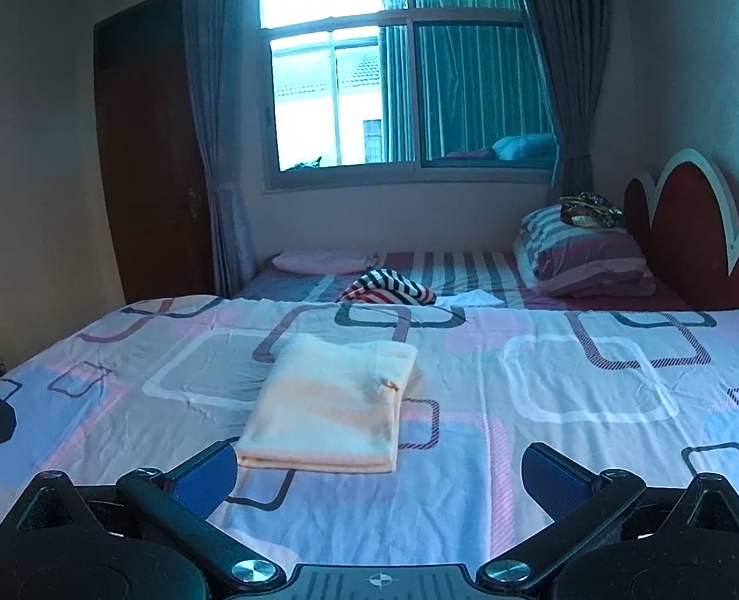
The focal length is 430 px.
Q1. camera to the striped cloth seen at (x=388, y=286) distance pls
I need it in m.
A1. 1.376 metres.

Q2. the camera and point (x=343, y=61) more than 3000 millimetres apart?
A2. No.

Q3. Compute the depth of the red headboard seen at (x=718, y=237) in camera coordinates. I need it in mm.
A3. 1182 millimetres.

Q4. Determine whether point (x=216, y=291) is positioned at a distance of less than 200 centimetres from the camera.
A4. No.

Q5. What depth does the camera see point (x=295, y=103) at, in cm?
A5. 242.3 centimetres.

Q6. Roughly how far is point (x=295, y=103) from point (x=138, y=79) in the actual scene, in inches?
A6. 43.2 inches.

